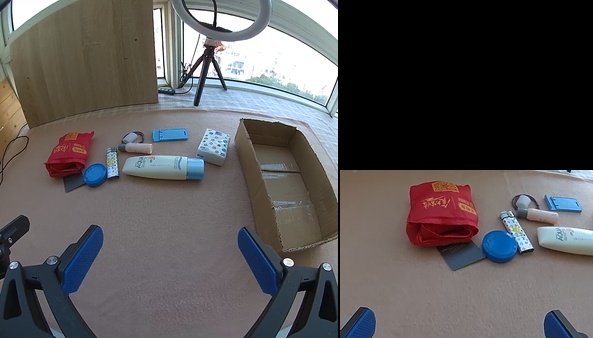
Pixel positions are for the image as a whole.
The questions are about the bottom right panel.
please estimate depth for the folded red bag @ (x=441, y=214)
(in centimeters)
27.0
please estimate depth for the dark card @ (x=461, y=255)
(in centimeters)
28.0
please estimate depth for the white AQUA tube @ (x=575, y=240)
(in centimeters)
27.1
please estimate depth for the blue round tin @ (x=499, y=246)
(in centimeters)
27.6
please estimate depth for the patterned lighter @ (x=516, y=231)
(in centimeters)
29.7
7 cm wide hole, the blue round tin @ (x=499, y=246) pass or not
Yes
